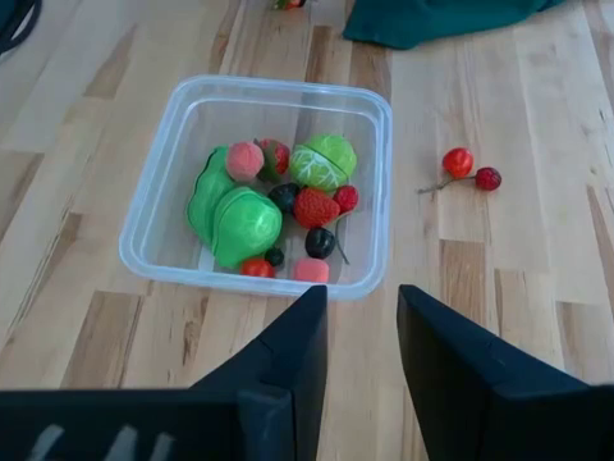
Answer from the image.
Out of the spot at pixel (69, 204) and the spot at pixel (411, 424), the one further from the camera is the spot at pixel (69, 204).
In the real scene, the spot at pixel (420, 163) and the spot at pixel (246, 370) are separated by 34.7 cm, point to point.
The spot at pixel (572, 35) and the spot at pixel (411, 424) sit about 46.6 cm from each other.
Relative to the camera, the spot at pixel (572, 35) sits at a depth of 46.3 cm.
From the viewpoint of this photo, the spot at pixel (246, 370) is 6.3 cm away.
distance from the spot at pixel (292, 211) to the spot at pixel (321, 228) is roughly 3.0 cm
Out of the spot at pixel (321, 228) and the spot at pixel (420, 163), closest to the camera is the spot at pixel (321, 228).
